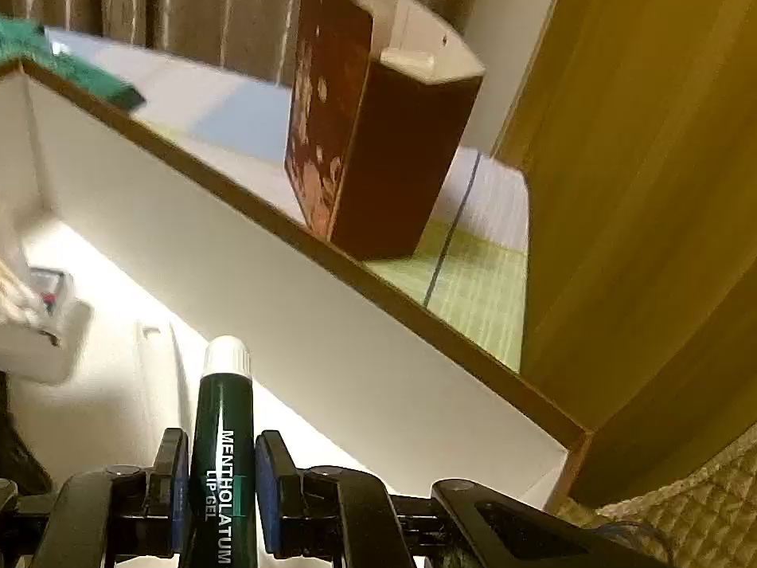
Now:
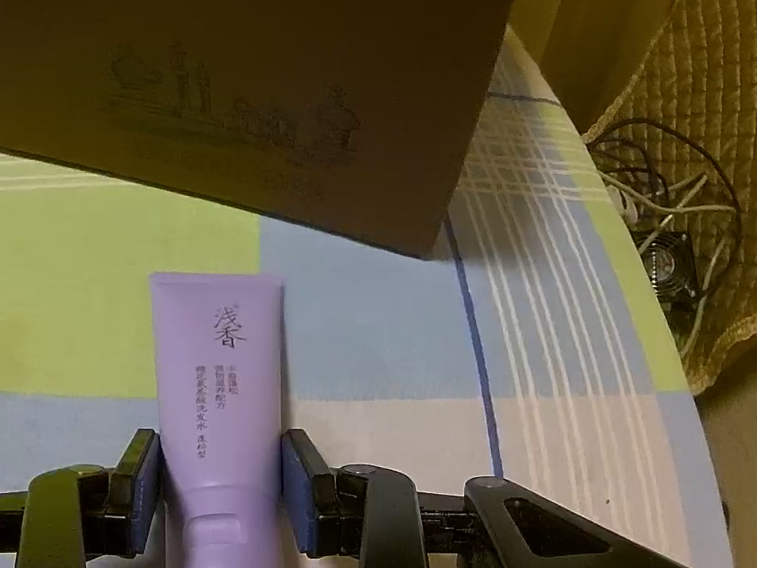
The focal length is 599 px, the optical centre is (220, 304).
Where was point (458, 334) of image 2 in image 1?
out of view
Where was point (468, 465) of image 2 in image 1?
out of view
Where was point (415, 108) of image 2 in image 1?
out of view
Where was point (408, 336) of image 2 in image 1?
out of view
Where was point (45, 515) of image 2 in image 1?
on the gripper
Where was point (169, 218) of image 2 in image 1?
out of view
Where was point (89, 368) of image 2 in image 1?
out of view
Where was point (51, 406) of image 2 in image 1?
out of view
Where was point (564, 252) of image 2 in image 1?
out of view
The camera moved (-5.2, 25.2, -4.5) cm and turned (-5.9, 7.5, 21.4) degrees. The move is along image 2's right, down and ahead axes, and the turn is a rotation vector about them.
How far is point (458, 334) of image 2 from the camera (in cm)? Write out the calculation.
Match in image 1: out of view, so can't triangulate
Depth by eye: about 19.5 cm
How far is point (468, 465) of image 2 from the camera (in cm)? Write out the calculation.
Match in image 1: out of view, so can't triangulate
Depth by eye: about 16.7 cm
